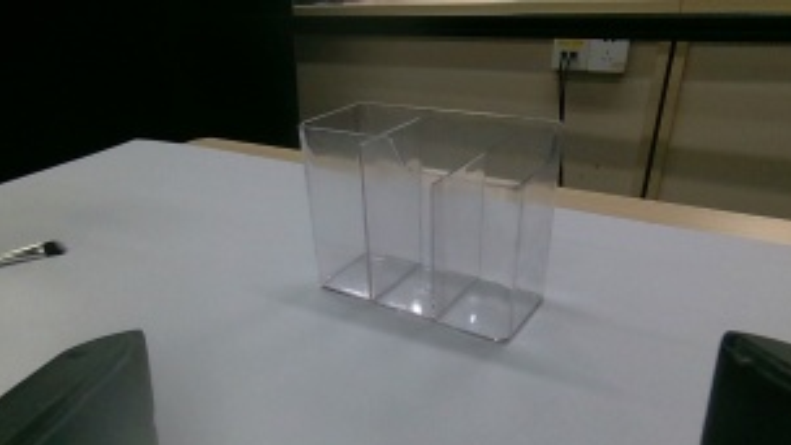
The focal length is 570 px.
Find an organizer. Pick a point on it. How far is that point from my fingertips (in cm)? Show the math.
Where the fingertips would meet: at (421, 344), depth ≈ 11.2 cm
Organizer: at (430, 222), depth ≈ 28.0 cm
Forward = object depth - fingertip depth = 28.0 - 11.2 = 16.8 cm
Right of the fingertips ≈ 1.8 cm
Down from the fingertips ≈ -5.0 cm
Distance = √(forward² + right² + down²) = √(16.8² + 1.8² + (-5.0)²) = 17.6 cm
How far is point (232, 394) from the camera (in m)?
0.271
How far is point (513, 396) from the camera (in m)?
0.259
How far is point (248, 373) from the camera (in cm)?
28.5
